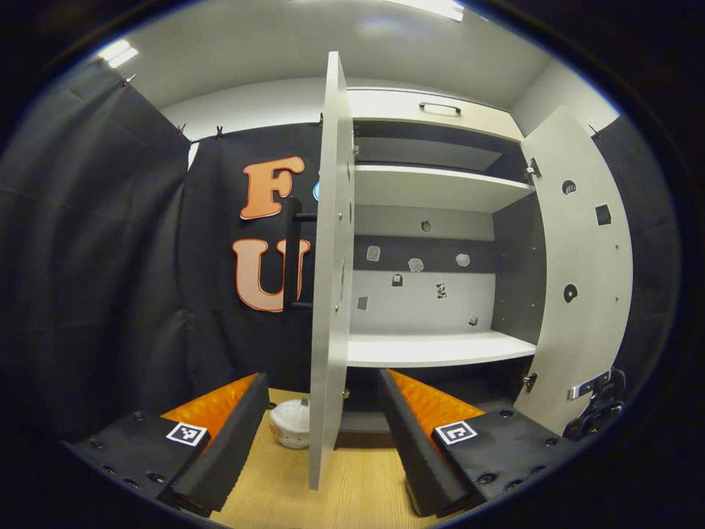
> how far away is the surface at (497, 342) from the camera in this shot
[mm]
The surface at (497, 342) lies at roughly 518mm from the camera.
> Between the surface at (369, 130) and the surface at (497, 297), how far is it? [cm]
The distance from the surface at (497, 297) to the surface at (369, 130) is 70.1cm.
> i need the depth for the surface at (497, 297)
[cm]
Along the camera's viewing axis, the surface at (497, 297) is 67.3cm out.
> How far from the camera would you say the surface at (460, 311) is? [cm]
The surface at (460, 311) sits 69.9cm from the camera.
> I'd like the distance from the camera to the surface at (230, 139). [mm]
The surface at (230, 139) has a depth from the camera of 977mm.
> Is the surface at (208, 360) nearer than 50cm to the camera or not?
no
